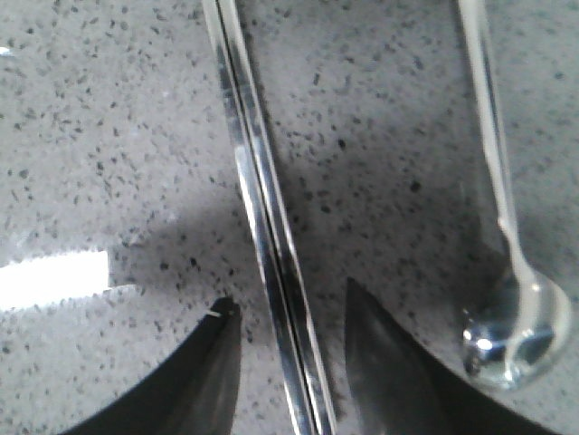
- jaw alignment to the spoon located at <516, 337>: 7.3 cm to the right, then 2.2 cm down
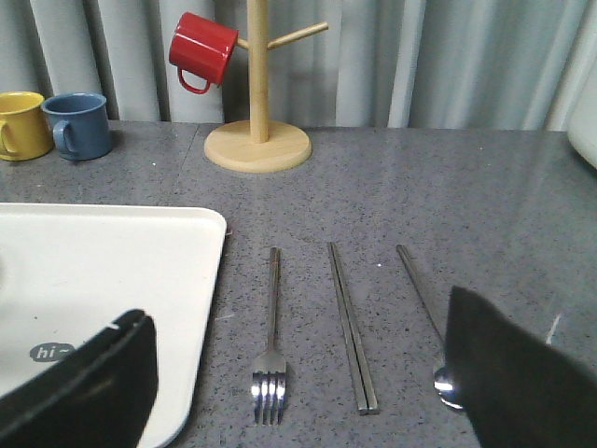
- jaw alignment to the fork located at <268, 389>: 2.4 cm to the left, then 15.9 cm down
